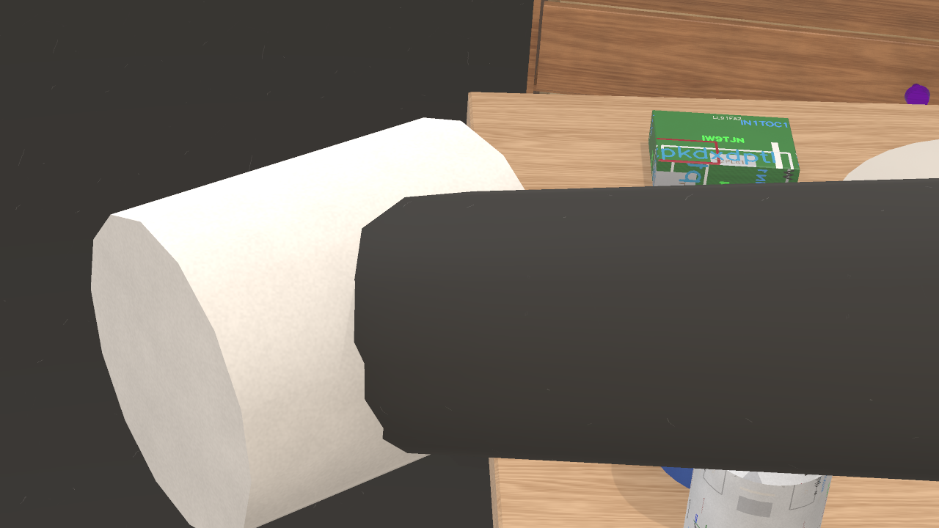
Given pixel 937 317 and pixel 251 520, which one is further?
pixel 251 520

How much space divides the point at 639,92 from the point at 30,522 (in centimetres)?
88.5

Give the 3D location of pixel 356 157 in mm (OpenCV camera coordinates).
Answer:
(-23, -22, 375)

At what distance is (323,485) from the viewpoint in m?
0.36

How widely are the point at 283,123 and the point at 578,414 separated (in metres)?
2.63

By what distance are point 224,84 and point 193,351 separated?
271.9 cm

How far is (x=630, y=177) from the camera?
1.23 m

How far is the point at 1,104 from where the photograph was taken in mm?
2937

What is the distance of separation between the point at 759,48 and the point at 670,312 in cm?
175.4

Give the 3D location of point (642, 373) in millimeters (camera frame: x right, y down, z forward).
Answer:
(31, 20, 323)

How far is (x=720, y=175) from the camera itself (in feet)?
3.96

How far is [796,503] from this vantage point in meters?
0.84

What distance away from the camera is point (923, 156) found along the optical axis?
1.24m

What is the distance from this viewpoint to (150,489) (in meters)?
2.23

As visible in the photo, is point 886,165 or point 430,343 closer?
point 430,343

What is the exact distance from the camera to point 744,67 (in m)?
2.05

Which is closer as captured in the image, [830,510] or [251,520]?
[251,520]

